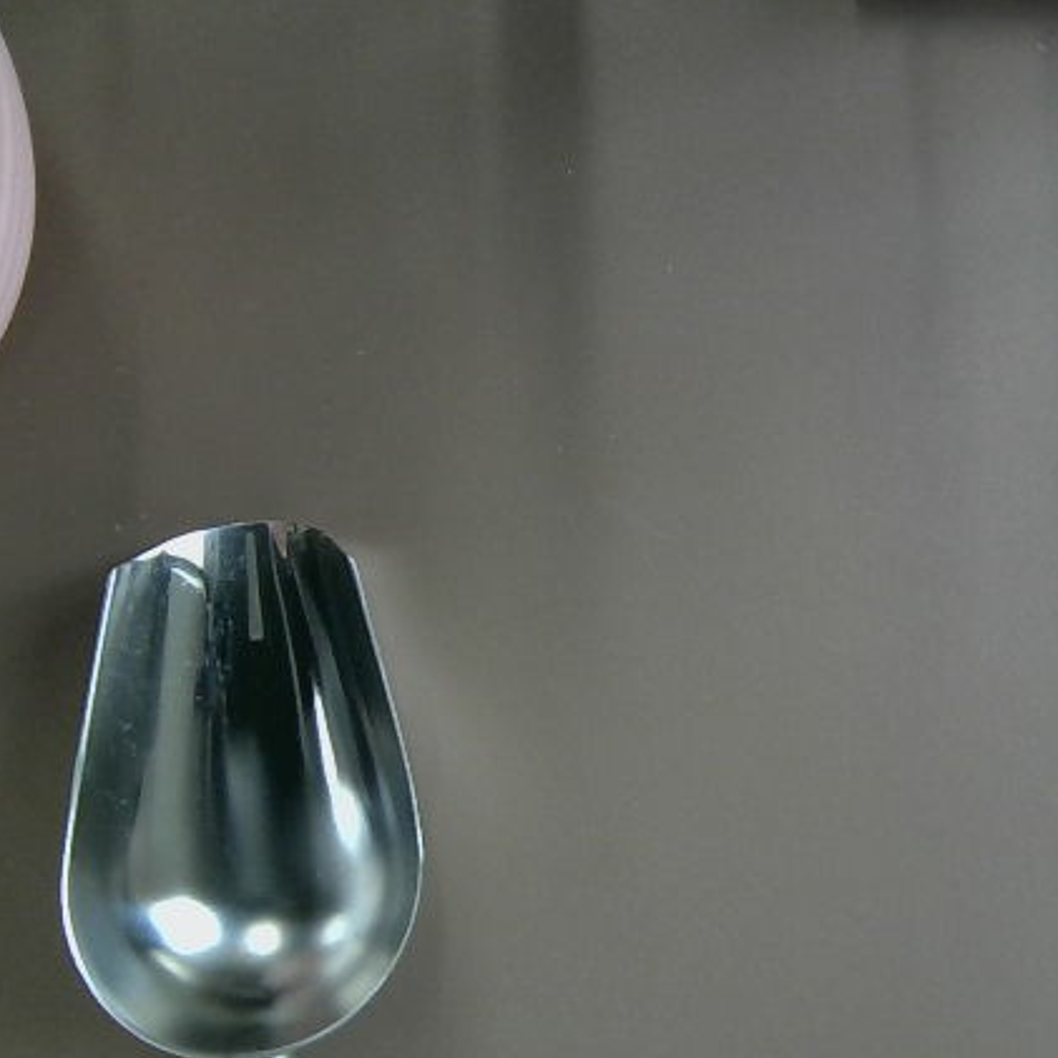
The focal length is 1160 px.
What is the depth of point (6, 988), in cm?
36.1
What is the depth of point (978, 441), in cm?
37.2
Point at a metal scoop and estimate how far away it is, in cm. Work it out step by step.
Location: (242, 865)
Endpoints: (69, 836), (418, 879)
Size in the image = sqrt((418 - 69)^2 + (879 - 836)^2) = 352 px
Real size ≈ 9.9 cm
Distance from the camera = focal length * real size / size in the image = 1160 * 9.9 / 352 = 32.6 cm
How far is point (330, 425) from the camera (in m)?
0.360
